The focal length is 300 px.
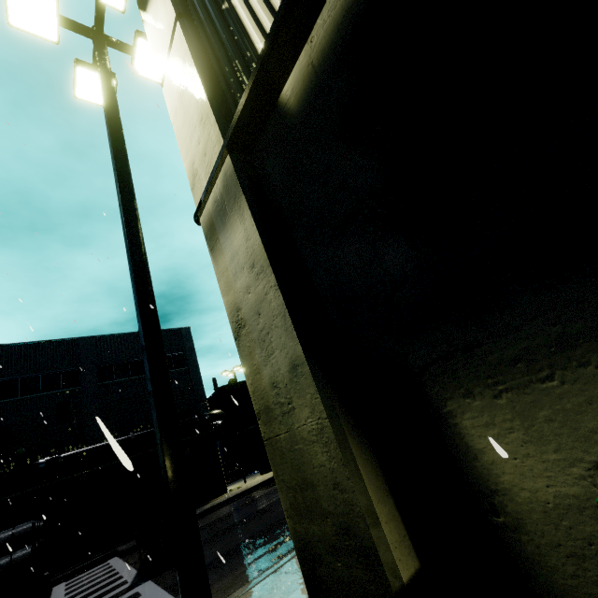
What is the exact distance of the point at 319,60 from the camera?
213 cm

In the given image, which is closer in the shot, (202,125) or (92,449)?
(202,125)

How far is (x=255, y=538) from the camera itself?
33.2 feet

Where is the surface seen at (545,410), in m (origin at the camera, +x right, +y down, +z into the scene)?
(0.99, 0.45, 1.21)

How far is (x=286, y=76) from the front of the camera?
7.82ft

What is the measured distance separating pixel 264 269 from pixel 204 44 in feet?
10.7

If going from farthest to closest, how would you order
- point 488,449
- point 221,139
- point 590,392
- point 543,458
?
point 221,139, point 488,449, point 543,458, point 590,392

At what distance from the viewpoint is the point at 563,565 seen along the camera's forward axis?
1.18 metres

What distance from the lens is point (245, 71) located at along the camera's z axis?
292 cm

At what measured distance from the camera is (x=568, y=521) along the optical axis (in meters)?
1.16

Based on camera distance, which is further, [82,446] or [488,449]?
[82,446]

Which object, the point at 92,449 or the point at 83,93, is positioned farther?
the point at 92,449

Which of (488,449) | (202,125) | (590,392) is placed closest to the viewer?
(590,392)

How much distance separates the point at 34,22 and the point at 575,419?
27.3ft

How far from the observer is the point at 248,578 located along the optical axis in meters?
7.20

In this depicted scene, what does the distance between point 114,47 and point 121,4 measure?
71 cm

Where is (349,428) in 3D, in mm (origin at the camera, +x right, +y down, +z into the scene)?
(320, 814, 1880)

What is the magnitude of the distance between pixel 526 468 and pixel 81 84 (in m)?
8.54

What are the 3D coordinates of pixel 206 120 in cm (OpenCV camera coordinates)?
(-99, -190, 318)

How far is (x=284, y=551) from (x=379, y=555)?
8.35 meters

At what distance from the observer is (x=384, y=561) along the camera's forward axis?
1.61 metres

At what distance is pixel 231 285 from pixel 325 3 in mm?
2230

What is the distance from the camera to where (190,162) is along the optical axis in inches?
141
